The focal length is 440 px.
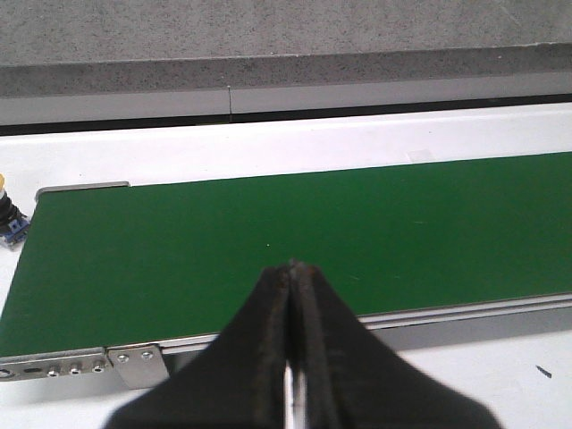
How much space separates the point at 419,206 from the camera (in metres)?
0.384

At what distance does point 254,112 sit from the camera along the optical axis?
1.842 feet

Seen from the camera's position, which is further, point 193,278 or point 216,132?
point 216,132

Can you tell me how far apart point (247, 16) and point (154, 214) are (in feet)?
0.952

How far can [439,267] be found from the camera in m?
0.341

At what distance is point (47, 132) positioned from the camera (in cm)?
54.7

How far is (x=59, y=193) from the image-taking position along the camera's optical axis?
1.257ft

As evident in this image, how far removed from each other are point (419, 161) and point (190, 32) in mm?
313

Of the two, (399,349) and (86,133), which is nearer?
(399,349)

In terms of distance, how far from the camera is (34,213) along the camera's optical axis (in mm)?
369

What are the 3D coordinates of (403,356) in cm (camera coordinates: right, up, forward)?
(9.5, -13.2, 36.0)

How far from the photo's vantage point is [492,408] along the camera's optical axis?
0.335 meters

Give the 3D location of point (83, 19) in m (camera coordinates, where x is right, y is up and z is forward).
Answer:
(-0.239, 0.206, 0.519)

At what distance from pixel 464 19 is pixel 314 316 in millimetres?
586

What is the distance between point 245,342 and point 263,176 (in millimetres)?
329

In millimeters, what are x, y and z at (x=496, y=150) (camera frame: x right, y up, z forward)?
(256, 54, 540)

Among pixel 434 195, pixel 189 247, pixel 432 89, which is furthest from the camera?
pixel 432 89

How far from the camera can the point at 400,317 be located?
0.314 metres

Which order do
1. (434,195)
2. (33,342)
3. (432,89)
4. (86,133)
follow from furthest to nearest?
(432,89)
(86,133)
(434,195)
(33,342)

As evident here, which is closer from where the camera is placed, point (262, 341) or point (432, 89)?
point (262, 341)

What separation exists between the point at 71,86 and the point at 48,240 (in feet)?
0.715

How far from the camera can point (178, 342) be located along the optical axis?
30.1 centimetres

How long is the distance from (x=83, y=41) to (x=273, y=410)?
52.8 cm
